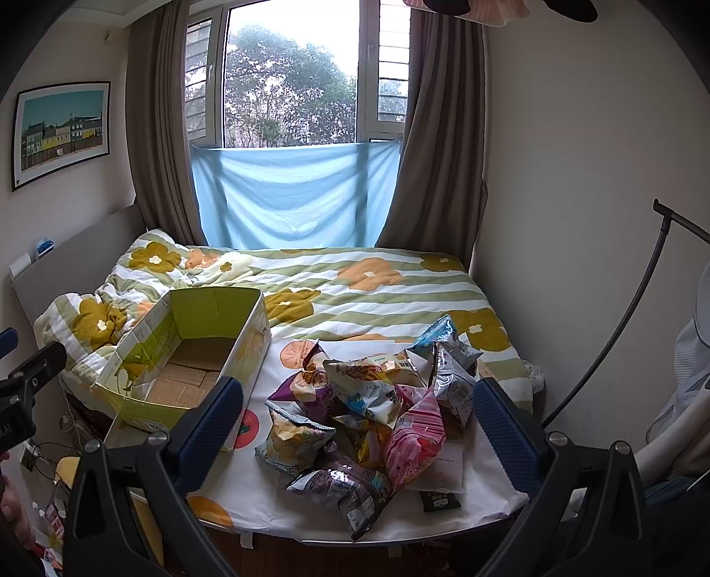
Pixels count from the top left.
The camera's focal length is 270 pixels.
1. Quick one: depth of the white sheet at (484,471)? Tell me briefly.
The depth is 0.309 m.
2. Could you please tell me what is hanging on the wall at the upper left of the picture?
A framed picture of buildings
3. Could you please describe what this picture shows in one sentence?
A pile of colourful snack bags lies beside an open, empty green box at the edge of a bed with flowered, striped bedding, in front of a curtained window, with black gripper parts in the foreground.
4. How far does the camera sit from the box at (191,355)? Tell me briefly.
Looks like 0.511 m.
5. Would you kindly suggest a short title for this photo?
Snacks Ready for Packing in a Bedroom
